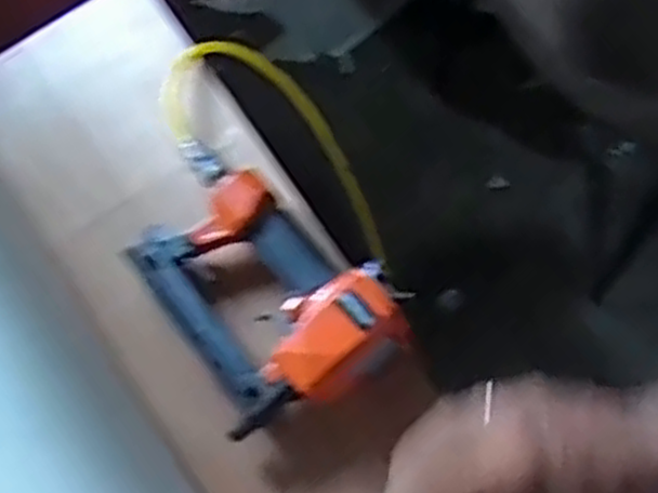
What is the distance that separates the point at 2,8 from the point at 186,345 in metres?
1.209

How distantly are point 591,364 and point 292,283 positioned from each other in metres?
0.828

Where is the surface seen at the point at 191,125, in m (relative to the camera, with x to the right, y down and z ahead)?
(-0.123, -0.108, 0.764)

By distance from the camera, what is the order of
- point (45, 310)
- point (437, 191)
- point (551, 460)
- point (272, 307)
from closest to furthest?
point (551, 460), point (45, 310), point (272, 307), point (437, 191)

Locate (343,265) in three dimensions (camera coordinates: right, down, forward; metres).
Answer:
(0.012, 0.015, 0.692)

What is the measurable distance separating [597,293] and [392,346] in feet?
2.648

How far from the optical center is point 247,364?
641 millimetres

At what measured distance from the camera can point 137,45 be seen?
0.809 metres

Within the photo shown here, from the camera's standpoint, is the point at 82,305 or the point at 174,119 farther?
the point at 174,119

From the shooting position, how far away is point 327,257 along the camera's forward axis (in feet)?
2.247

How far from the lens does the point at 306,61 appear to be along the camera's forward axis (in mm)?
1657

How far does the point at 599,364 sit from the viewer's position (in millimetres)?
1338

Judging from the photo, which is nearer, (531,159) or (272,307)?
(272,307)

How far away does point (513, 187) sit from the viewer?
1401 mm

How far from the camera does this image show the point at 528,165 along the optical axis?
4.551ft

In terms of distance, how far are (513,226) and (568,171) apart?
128 millimetres

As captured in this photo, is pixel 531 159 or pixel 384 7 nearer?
pixel 531 159

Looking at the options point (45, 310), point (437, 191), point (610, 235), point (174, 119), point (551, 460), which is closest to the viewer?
point (551, 460)

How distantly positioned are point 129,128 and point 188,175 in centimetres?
8.4

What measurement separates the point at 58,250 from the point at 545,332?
0.895 meters

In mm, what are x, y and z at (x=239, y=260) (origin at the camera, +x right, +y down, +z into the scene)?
(-72, 11, 689)

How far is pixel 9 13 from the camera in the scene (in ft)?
5.382

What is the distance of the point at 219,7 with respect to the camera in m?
1.661
